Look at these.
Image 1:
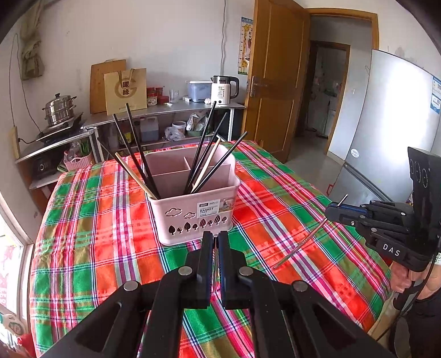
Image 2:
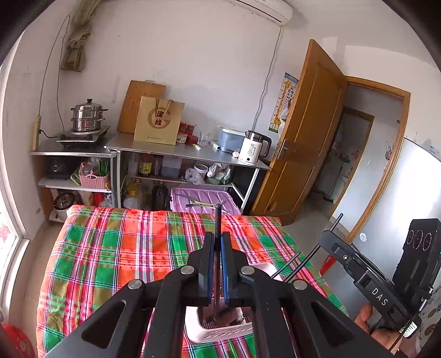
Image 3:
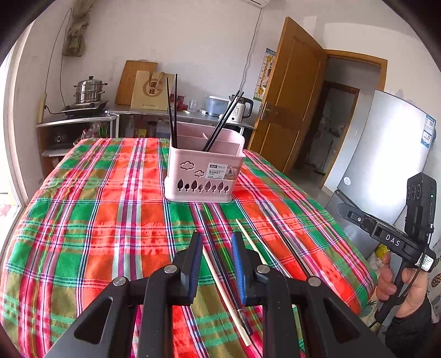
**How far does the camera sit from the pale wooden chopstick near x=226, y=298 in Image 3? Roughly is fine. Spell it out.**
Nineteen centimetres.

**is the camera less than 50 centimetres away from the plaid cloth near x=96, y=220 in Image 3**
Yes.

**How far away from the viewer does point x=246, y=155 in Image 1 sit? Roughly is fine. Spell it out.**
Sixty-one centimetres.

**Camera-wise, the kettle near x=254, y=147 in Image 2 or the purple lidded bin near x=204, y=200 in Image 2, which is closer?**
The kettle.

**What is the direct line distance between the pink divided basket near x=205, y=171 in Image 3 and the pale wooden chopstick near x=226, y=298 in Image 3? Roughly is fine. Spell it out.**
Twenty-two centimetres.

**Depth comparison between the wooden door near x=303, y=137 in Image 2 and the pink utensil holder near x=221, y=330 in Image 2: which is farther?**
The wooden door.

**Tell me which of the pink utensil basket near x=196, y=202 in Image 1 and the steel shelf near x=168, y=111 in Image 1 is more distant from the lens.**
The steel shelf.

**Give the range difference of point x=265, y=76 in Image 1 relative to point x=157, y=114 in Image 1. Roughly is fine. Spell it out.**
Twenty-two centimetres.

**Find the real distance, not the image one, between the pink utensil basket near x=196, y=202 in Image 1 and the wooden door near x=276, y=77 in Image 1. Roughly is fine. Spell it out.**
One hundred fifty-one centimetres.

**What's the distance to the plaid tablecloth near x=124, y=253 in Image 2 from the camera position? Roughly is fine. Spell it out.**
Thirty-five centimetres.

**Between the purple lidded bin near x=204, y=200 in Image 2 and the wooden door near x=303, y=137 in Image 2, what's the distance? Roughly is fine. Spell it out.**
One hundred two centimetres.

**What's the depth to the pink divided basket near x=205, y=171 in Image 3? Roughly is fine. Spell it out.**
Thirty-two centimetres.

